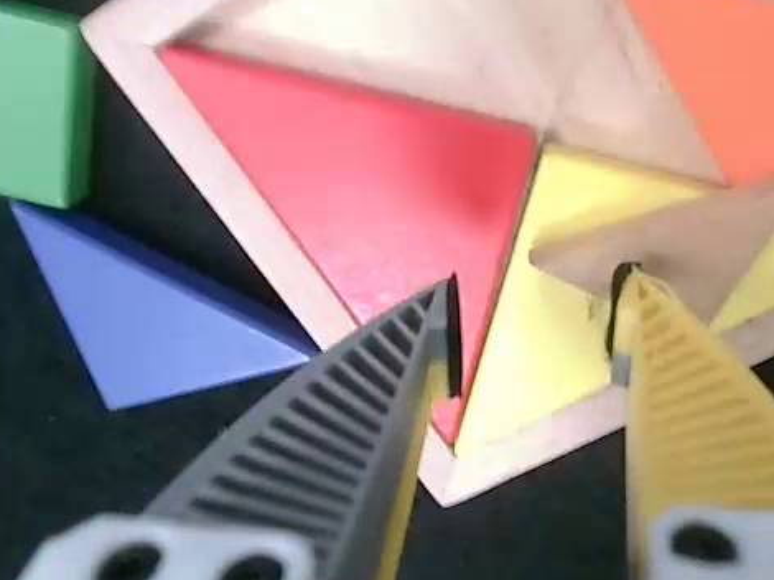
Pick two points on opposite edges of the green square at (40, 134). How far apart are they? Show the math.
Actual size ≈ 3.5 cm
Edges: (40, 9), (40, 203)
Size in the image = 203 - 9 = 194 px
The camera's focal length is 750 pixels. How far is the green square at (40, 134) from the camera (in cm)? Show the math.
Distance = focal length · actual size / size in the image = 750 · 3.5 / 194 = 13.5 cm
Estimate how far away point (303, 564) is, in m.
0.069
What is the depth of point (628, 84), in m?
0.138
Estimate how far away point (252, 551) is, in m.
0.070
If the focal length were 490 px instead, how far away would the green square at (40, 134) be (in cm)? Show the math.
Distance = focal length · actual size / size in the image = 490 · 3.5 / 194 = 8.8 cm
